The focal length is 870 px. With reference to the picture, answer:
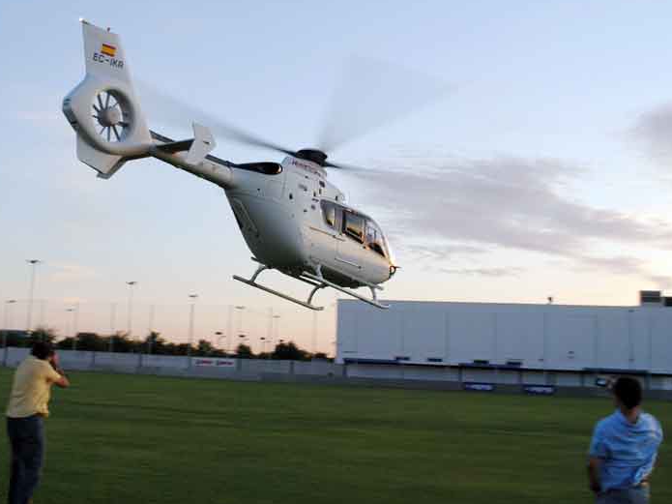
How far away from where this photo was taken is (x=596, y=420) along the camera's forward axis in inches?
1273

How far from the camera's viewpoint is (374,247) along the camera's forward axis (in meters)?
26.1

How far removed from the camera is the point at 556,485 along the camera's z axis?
46.8 ft

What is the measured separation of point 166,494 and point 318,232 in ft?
41.7

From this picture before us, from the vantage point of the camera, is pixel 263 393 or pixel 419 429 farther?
pixel 263 393

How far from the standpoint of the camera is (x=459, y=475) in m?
14.9

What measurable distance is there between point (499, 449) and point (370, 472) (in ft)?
18.8

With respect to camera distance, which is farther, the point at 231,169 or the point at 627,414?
the point at 231,169

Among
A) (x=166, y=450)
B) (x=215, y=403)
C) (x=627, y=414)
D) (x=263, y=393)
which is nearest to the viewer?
(x=627, y=414)

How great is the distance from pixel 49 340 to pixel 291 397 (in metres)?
31.2

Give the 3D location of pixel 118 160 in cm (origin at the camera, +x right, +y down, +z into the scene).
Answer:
(-488, -206, 1939)

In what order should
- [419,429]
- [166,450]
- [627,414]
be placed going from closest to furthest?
[627,414], [166,450], [419,429]

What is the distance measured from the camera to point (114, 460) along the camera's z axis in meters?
14.8

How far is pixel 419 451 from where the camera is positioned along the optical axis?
61.0 feet

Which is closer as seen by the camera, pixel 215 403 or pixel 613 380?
pixel 613 380

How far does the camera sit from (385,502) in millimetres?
11915

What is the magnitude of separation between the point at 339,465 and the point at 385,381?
169ft

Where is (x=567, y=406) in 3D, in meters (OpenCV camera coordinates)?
(11.18, 7.49, 42.85)

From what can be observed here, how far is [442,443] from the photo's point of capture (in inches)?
808

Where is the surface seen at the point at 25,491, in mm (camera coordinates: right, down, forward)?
(-3427, 2649, 9511)

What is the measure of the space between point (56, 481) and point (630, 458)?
28.0ft

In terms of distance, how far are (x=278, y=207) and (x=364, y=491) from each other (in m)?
11.0

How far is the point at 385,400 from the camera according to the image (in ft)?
136
